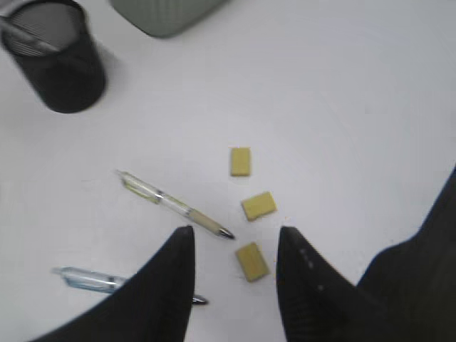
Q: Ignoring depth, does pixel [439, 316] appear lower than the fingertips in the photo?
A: Yes
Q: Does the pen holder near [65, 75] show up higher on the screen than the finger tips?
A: Yes
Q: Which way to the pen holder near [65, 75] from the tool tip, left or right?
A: Left
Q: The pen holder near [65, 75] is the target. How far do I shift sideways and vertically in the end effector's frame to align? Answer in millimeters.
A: 168 millimeters to the left; 26 millimeters up
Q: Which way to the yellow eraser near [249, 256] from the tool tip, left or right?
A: Right
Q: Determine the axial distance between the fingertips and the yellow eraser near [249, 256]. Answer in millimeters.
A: 195 millimeters
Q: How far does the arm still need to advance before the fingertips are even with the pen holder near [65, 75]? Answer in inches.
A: 10.3 inches
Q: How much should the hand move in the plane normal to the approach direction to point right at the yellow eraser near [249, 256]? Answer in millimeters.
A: 18 millimeters to the right; 143 millimeters down
